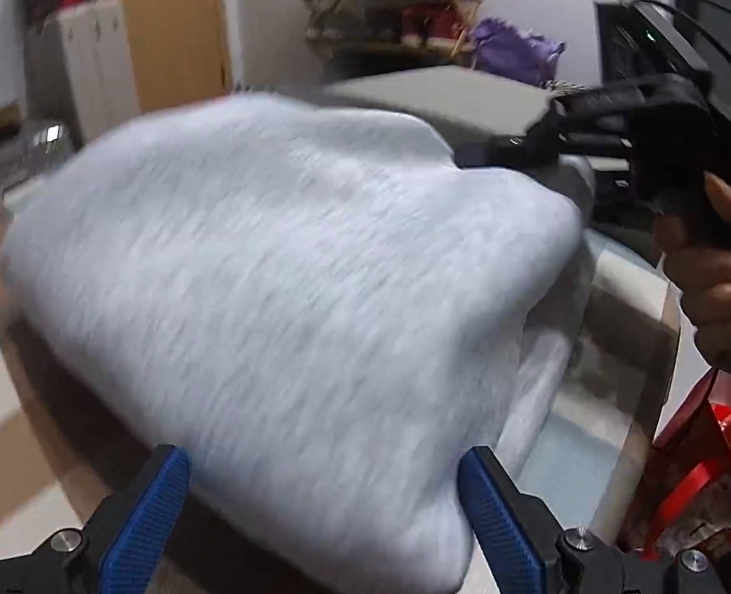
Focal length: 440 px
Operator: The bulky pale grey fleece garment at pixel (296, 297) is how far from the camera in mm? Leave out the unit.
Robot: 126
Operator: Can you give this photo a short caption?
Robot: Grippers handling pale fabric
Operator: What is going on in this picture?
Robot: A bulky pale grey piece of cloth is spread over a checked table while a hand on the right holds a black gripper device against it, with blue-padded gripper fingers in the foreground.
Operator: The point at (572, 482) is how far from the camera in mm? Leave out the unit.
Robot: 161
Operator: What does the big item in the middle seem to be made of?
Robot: It seems to be made of a soft, fleecy fabric.
